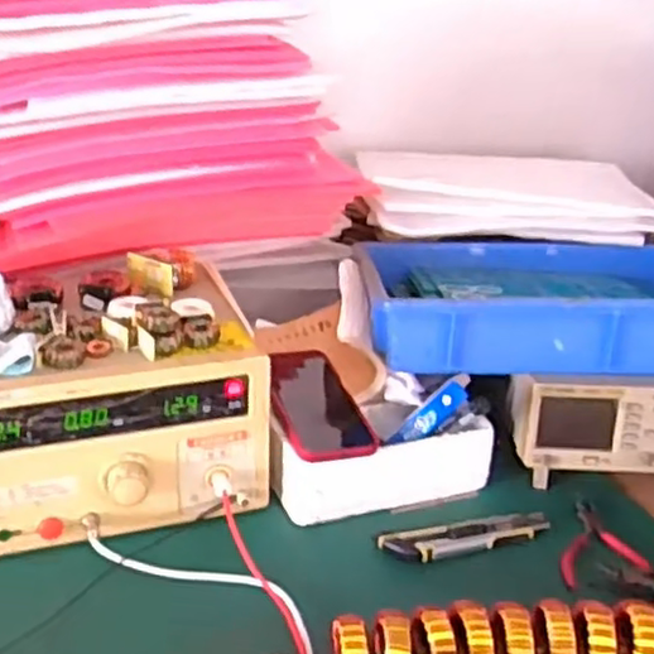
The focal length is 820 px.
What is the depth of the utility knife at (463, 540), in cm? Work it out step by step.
Edges: (379, 548), (550, 522)
Real span across the line of sight ~ 15.9 cm
Apparent span = sqrt((550 - 379)**2 + (548 - 522)**2) = 173 px
Distance = focal length * real span / apparent span = 820 * 15.9 / 173 = 75.4 cm
